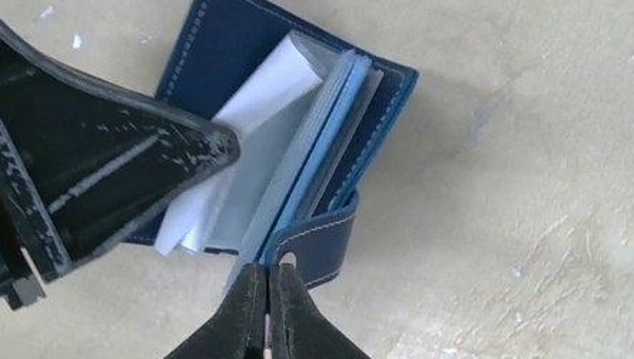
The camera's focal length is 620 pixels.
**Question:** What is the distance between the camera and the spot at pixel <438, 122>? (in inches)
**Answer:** 10 inches

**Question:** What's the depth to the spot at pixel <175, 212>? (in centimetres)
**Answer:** 23 centimetres

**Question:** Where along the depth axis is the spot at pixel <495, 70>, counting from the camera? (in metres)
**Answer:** 0.25 metres

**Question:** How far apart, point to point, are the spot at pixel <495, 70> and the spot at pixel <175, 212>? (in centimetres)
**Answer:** 14 centimetres

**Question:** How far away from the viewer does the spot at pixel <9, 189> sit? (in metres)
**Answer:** 0.17 metres

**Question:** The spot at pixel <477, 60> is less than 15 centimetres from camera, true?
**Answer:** no

